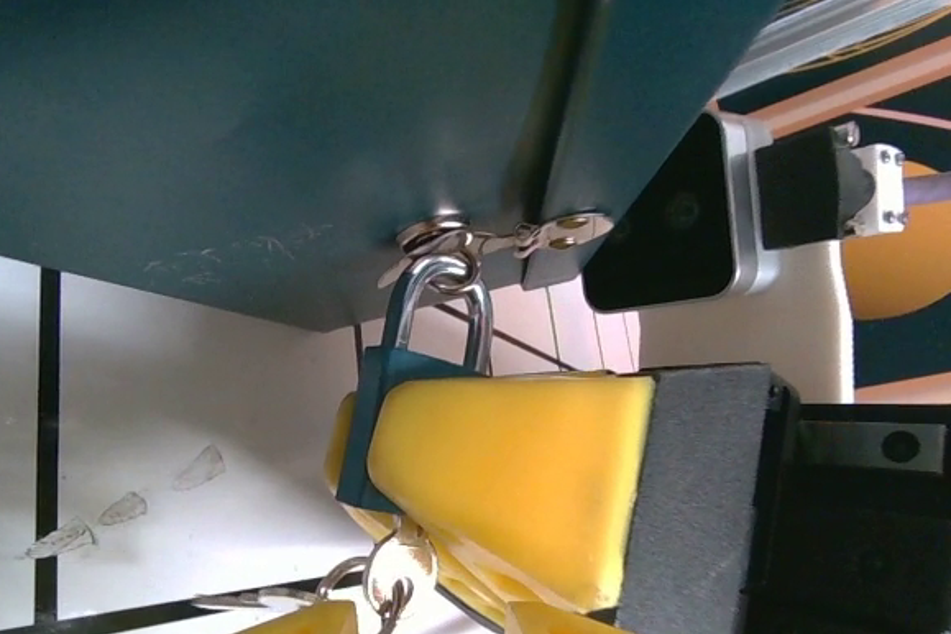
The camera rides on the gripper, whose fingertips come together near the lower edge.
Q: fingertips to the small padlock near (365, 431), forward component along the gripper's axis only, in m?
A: 0.015
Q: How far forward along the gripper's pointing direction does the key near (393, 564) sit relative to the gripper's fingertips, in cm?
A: 1.1
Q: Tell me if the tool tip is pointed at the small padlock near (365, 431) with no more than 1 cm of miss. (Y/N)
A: N.
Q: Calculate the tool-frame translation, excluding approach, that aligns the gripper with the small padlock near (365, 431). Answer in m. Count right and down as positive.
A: (-0.010, -0.025)
